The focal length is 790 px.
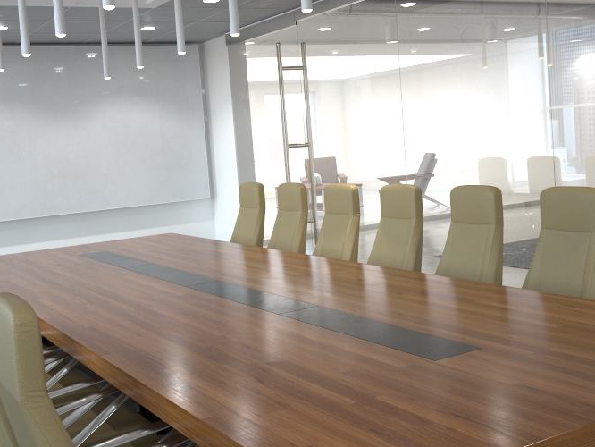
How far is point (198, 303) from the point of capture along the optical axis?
4.66 meters

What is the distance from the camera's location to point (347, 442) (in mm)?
2410

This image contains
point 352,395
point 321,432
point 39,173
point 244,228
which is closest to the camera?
point 321,432

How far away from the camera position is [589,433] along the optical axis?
2453mm

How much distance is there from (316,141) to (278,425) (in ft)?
25.7

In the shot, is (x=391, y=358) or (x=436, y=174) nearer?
(x=391, y=358)

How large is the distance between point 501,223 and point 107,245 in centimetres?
415

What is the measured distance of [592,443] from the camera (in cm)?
246

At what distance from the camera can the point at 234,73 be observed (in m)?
11.9

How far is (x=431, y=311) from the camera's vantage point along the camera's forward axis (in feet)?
13.3

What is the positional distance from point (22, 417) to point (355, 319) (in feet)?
6.77

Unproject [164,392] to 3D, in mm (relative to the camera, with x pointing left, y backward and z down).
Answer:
(503, -2999, 640)

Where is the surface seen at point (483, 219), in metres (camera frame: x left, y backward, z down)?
(-1.25, -5.41, -0.03)

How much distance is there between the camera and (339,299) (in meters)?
4.52

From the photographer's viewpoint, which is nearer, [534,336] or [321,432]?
[321,432]

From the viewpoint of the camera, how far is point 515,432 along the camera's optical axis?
2.42m

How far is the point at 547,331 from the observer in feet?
11.6

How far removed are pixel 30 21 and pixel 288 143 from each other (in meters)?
3.68

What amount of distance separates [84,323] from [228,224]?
8396 millimetres

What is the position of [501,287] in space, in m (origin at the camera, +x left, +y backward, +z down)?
(-1.15, -4.55, 0.36)

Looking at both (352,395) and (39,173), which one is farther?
(39,173)

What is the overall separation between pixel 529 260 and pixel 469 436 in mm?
5325

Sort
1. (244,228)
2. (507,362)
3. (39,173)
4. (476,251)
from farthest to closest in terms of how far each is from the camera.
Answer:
(39,173), (244,228), (476,251), (507,362)
